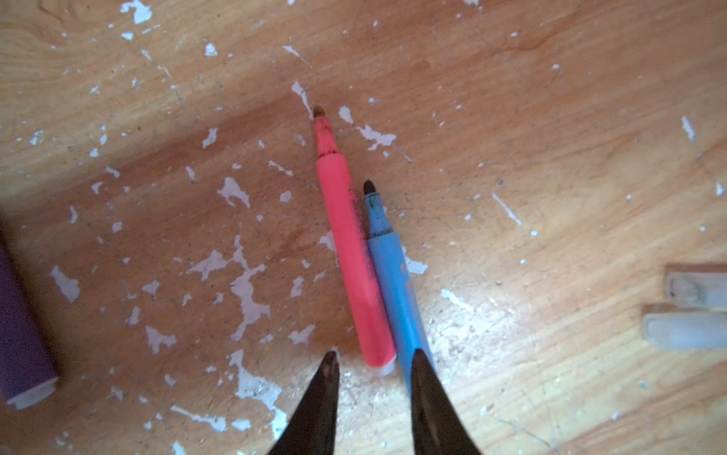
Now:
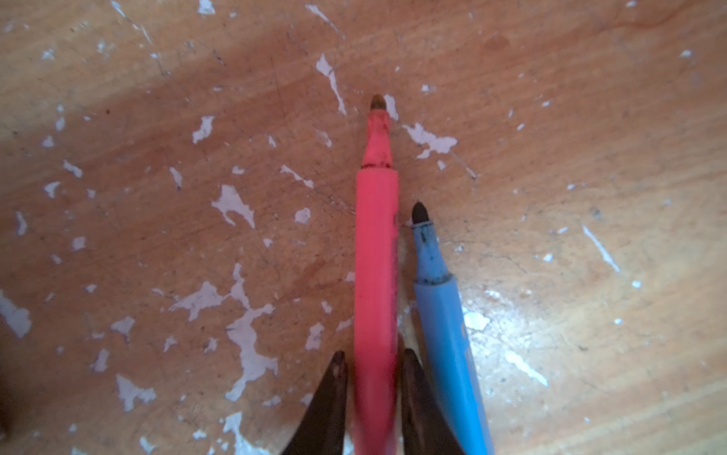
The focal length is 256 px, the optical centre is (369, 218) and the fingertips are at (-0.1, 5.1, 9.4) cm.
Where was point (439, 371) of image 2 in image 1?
[387, 300]
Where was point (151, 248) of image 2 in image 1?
[172, 227]
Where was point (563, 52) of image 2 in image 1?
[468, 70]
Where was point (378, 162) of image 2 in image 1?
[326, 151]
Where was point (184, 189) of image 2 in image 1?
[196, 181]
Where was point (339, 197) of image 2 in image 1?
[312, 182]
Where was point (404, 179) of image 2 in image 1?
[358, 166]
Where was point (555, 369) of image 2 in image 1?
[479, 301]
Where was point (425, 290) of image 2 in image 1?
[374, 241]
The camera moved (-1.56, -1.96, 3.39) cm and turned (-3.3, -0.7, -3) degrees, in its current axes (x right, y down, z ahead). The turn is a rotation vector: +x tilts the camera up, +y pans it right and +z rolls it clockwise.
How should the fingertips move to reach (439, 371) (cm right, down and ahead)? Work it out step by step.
In image 1: (387, 300)
Lens distortion: small
Corrected for the turn = (387, 300) rotated by (3.3, 0.7, 3) degrees = (386, 285)
Shift in y = 285 − 371 = -86 px
Pixels from centre = 285 − 218 = 67 px
Depth = (focal length × move down − pixels from centre × move ahead) / shift = (256 × (-1.96) − 67 × 3.39) / (-86) = (-501.76 − 227.13) / (-86) = -728.89 / (-86) = 8.5 cm
Right of the camera ≈ 2.3 cm
Down from the camera ≈ 4.7 cm
Offset = (right, down, depth) − fingertips = (2.3, 4.7, 8.5) − (-0.1, 5.1, 9.4) = (2.4, -0.4, -0.9) cm
Would the fingertips close on that exact spot? maybe
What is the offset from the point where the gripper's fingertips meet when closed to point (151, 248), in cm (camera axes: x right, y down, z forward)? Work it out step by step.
In image 1: (172, 227)
Lens distortion: small
Corrected for the turn = (172, 227) rotated by (3.3, 0.7, 3) degrees = (177, 202)
Shift in y = 202 − 248 = -46 px
Pixels from centre = 202 − 218 = -16 px
Depth = (focal length × move down − pixels from centre × move ahead) / shift = (256 × (-1.96) − (-16) × 3.39) / (-46) = (-501.76 − (-54.24)) / (-46) = -447.52 / (-46) = 9.7 cm
Right of the camera = (x − centre x) × depth / focal length = (151 − 369) × 9.7 / 256 = -8.3 cm
Down from the camera = (y − centre y) × depth / focal length = (248 − 218) × 9.7 / 256 = 1.1 cm
Offset = (right, down, depth) − fingertips = (-8.3, 1.1, 9.7) − (-0.1, 5.1, 9.4) = (-8.2, -4.0, 0.3) cm
Would the fingertips close on that exact spot? no
